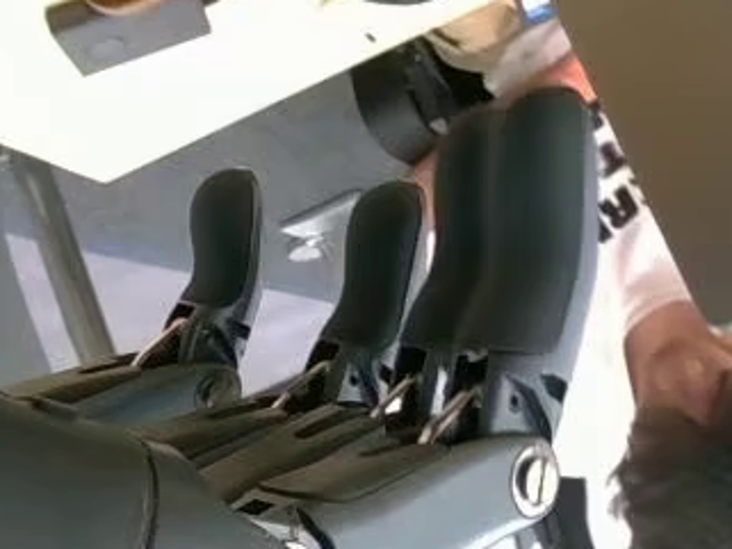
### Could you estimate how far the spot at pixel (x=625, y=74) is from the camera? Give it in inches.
13.5

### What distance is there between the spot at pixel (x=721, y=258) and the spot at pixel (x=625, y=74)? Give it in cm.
7.9

